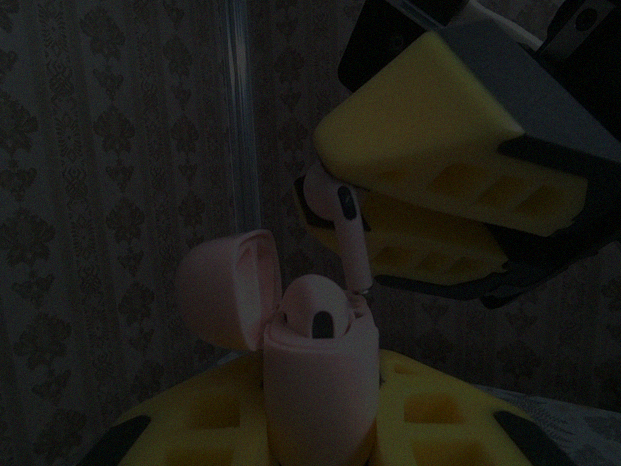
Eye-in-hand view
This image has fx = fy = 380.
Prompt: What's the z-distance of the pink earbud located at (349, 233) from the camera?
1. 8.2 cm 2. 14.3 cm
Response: 1.

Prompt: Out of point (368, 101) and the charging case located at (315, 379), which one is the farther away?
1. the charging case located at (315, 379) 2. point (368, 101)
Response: 2.

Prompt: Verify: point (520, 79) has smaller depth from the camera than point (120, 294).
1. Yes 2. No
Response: 1.

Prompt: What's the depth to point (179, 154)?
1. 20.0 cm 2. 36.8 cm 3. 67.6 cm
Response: 3.

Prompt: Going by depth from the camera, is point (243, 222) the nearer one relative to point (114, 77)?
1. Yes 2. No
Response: 2.

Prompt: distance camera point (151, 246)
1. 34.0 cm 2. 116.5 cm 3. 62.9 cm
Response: 3.

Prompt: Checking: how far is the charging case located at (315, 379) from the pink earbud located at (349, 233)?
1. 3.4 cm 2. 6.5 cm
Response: 1.

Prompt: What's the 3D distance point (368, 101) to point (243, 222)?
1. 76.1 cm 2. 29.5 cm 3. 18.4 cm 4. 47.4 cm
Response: 1.

